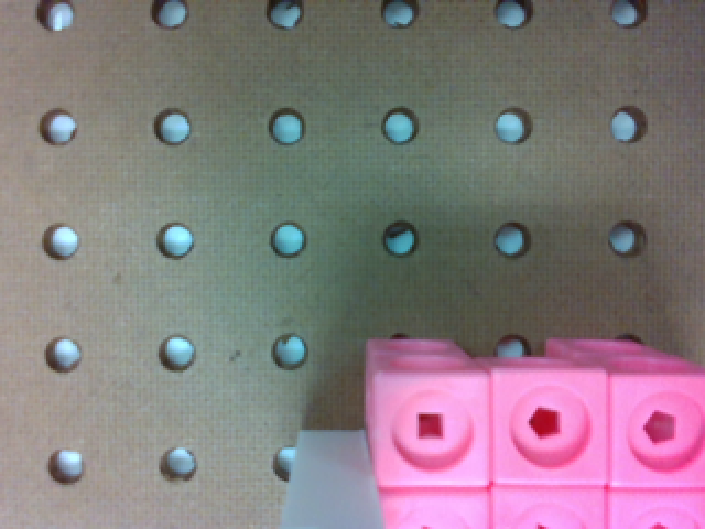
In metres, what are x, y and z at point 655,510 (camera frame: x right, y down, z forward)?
(0.050, 0.041, 0.114)

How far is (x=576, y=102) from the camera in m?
0.151

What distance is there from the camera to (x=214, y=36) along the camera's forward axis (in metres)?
0.150

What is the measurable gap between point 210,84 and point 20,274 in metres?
0.060

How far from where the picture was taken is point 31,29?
150 mm

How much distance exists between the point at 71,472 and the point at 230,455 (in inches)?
1.42

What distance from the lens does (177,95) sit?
0.151 meters

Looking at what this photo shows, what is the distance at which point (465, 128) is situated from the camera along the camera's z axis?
0.151 meters

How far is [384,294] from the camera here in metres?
0.152

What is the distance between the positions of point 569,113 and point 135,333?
0.109 meters

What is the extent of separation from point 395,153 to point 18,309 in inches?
3.58

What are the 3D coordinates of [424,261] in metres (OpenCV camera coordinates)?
(0.016, 0.000, 0.152)

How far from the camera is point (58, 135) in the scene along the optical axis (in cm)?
15.2

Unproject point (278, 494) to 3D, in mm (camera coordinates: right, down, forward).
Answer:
(-17, 52, 153)

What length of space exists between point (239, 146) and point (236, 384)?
0.175ft

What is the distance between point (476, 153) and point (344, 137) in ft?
0.098

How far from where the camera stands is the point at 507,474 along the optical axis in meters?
0.113

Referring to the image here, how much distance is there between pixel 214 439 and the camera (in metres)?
0.153
